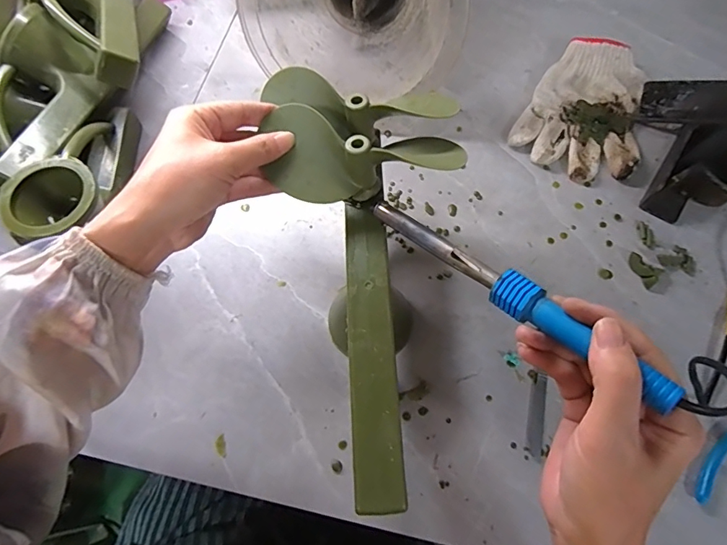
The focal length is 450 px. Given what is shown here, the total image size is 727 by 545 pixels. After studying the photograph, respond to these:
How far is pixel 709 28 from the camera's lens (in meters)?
0.58

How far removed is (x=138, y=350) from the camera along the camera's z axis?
1.007 feet

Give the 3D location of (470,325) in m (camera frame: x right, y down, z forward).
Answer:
(0.101, 0.050, 0.425)

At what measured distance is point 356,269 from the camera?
34.9 cm

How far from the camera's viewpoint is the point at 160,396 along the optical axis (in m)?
0.41

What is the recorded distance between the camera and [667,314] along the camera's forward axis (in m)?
0.42

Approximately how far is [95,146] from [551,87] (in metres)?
0.51

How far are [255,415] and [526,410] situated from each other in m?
0.24

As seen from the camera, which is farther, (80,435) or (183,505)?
(183,505)

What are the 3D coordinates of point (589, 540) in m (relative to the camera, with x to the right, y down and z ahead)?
(0.118, 0.140, 0.233)

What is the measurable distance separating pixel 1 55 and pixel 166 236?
0.33 meters

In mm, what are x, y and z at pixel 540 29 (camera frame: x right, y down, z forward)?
(230, -317, 583)

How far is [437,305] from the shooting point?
43.4 cm

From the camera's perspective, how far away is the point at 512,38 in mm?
573

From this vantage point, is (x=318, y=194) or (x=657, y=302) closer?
(x=318, y=194)

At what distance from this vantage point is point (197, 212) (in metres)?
0.30

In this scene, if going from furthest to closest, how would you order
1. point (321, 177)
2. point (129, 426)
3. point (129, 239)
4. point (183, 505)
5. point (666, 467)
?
point (183, 505) → point (129, 426) → point (321, 177) → point (129, 239) → point (666, 467)

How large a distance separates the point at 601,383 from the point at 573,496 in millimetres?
63

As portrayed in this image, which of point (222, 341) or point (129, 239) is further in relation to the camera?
point (222, 341)

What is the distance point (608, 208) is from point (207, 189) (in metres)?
0.40

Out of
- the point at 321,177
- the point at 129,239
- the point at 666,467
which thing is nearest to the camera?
the point at 666,467

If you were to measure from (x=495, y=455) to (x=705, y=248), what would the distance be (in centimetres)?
30.3

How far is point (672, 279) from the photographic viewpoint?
0.44 meters
